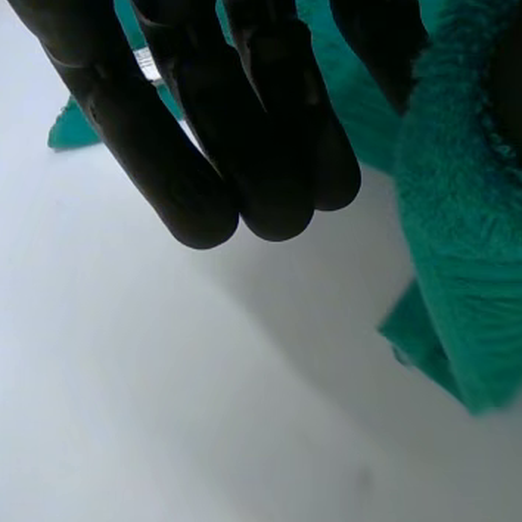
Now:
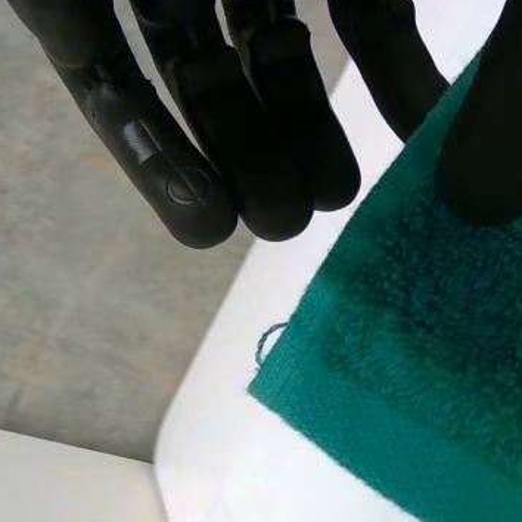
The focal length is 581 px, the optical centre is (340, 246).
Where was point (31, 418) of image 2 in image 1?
out of view
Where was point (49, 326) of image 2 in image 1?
out of view
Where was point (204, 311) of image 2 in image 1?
out of view
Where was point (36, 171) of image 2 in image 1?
out of view
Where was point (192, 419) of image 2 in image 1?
out of view
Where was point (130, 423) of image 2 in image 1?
out of view
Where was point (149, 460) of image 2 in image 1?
out of view
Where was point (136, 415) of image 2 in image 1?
out of view
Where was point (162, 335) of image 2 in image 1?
out of view
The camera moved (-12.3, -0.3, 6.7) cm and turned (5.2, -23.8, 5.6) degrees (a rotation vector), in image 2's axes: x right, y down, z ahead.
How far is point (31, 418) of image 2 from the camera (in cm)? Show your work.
Same point in image 1: out of view, so can't triangulate
Depth ≈ 53.4 cm
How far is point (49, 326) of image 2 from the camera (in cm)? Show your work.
Same point in image 1: out of view, so can't triangulate
Depth ≈ 52.2 cm
